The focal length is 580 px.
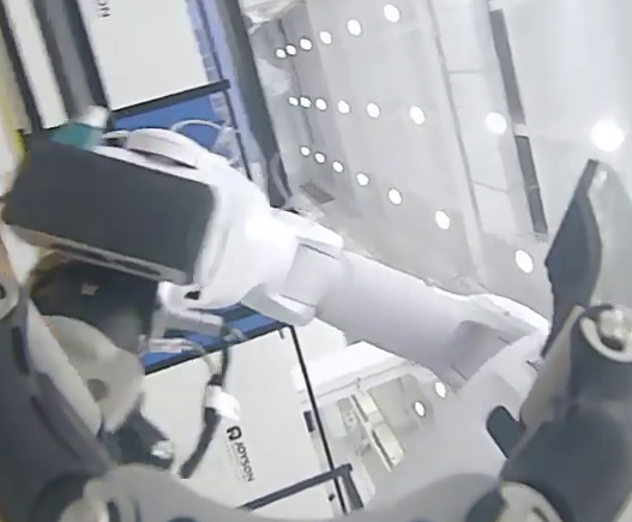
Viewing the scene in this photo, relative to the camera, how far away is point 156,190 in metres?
0.188

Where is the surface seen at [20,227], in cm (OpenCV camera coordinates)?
(-9.3, -1.0, 18.0)

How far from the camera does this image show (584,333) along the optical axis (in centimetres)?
8.2

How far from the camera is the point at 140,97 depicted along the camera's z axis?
118.57 inches

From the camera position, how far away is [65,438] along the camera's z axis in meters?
0.073

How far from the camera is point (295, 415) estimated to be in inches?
144.64

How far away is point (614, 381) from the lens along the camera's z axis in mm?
79

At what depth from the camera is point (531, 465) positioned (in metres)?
0.074

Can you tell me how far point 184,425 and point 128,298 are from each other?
3.321 metres

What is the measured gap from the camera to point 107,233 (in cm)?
18.5

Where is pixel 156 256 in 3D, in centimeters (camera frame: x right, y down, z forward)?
(-5.1, -0.2, 18.7)

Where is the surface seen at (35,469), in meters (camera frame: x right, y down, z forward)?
(-0.032, 0.024, 0.070)

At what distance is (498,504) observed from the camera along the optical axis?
65 mm
